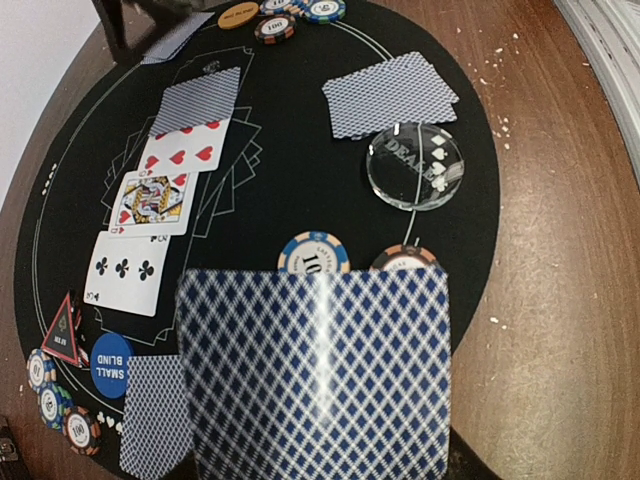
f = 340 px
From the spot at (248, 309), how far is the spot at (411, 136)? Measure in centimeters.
17.7 cm

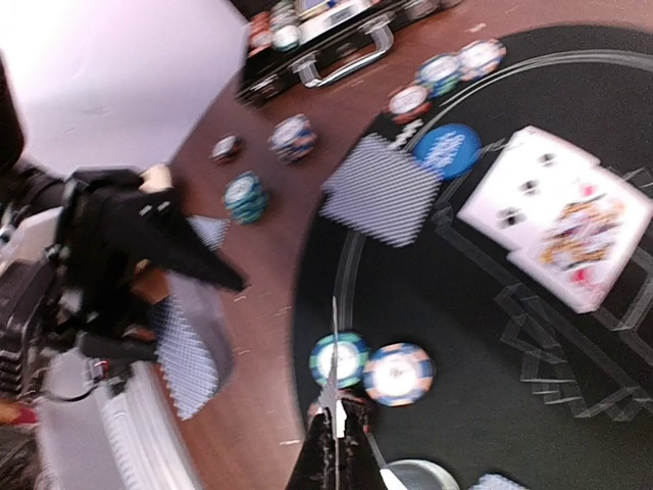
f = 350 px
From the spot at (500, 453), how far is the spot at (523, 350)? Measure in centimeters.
6.4 cm

